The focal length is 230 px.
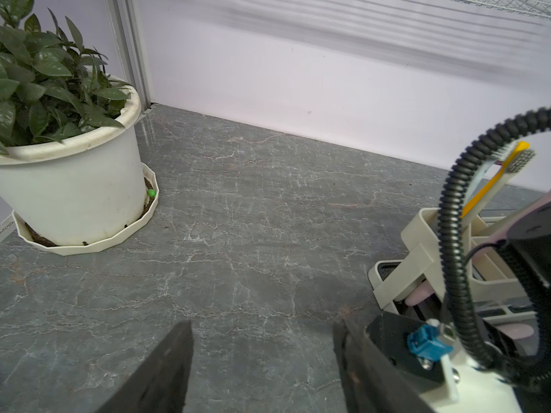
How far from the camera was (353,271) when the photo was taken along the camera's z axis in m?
0.323

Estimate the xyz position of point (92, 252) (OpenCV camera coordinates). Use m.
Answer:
(-0.222, 0.052, 0.266)

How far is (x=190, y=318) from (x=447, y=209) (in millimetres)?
241

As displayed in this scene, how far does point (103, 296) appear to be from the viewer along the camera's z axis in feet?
0.784

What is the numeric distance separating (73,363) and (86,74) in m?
0.259

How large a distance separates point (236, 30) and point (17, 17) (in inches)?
14.19

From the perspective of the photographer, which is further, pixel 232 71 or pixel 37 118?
pixel 232 71

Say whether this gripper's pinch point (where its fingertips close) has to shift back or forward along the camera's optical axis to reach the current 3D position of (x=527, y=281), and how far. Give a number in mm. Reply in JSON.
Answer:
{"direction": "forward", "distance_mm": 37}

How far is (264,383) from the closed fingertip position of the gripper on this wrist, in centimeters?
16.4

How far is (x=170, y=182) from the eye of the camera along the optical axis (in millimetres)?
366

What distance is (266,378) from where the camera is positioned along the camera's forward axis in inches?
8.79

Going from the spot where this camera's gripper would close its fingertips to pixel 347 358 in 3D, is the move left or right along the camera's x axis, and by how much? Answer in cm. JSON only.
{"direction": "right", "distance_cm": 3.4}

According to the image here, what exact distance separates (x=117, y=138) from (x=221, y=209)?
0.539 feet

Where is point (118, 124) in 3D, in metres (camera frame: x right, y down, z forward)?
(-0.146, -0.072, 0.205)

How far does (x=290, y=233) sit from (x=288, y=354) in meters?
0.147

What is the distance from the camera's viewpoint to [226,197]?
368 millimetres

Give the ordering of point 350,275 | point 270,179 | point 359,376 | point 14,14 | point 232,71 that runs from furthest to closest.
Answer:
point 232,71 → point 270,179 → point 350,275 → point 14,14 → point 359,376

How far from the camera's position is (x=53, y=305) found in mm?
224

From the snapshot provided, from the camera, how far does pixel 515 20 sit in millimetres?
412

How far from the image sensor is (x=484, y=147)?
0.113 meters

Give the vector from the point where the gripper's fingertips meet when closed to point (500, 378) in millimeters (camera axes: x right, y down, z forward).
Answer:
(134, 43, 47)

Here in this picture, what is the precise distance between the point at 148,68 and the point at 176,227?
40.8 cm

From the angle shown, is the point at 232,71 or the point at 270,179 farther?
the point at 232,71

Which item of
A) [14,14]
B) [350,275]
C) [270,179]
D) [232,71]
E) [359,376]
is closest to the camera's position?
[359,376]

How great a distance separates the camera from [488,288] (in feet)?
0.662

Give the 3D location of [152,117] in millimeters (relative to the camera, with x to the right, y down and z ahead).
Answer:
(-268, -180, 482)

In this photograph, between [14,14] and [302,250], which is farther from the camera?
[302,250]
